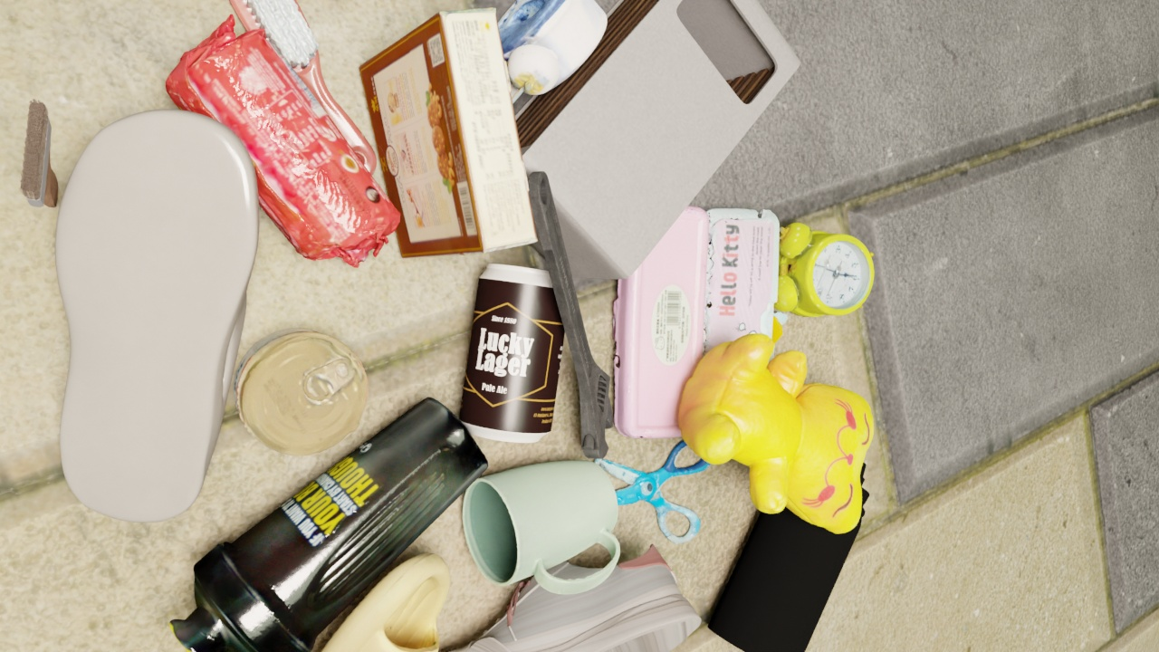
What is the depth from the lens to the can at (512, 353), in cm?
63.5
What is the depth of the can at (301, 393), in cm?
58.0
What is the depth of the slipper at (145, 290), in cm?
53.2
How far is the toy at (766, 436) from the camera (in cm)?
69.2
